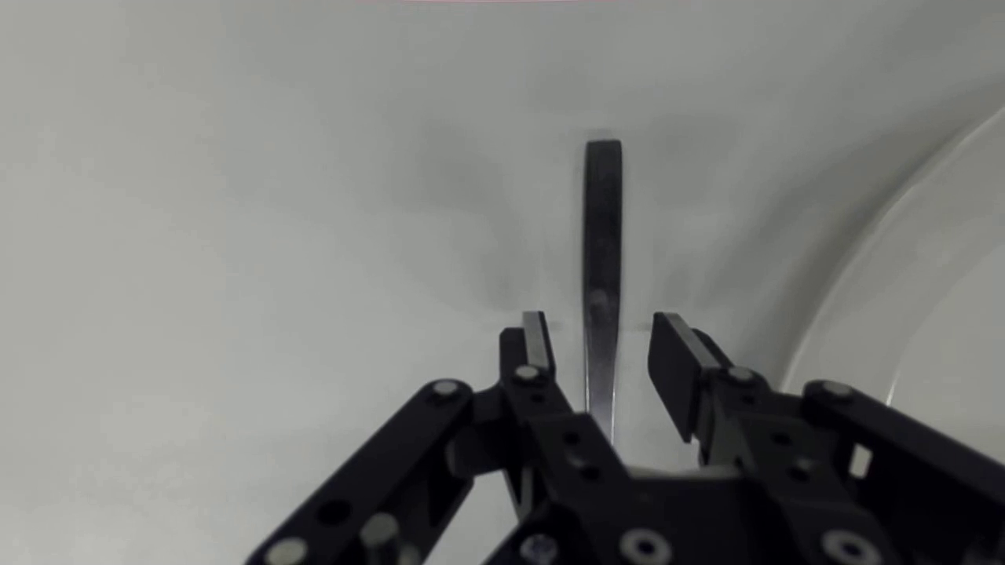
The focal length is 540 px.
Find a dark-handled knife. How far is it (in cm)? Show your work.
Position in the image: (602, 220)
Edge pixels: (582, 289), (621, 290)
Span in the image = √((621 − 582)² + (290 − 289)²) = 39 px
Actual span ≈ 1.2 cm
Depth = focal length × actual span / span in the image = 540 × 1.2 / 39 = 16.6 cm
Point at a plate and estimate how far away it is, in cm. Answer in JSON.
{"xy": [943, 267], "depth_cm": 16.5}
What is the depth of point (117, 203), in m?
0.162
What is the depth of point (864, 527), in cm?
7.1
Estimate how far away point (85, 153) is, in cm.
15.7
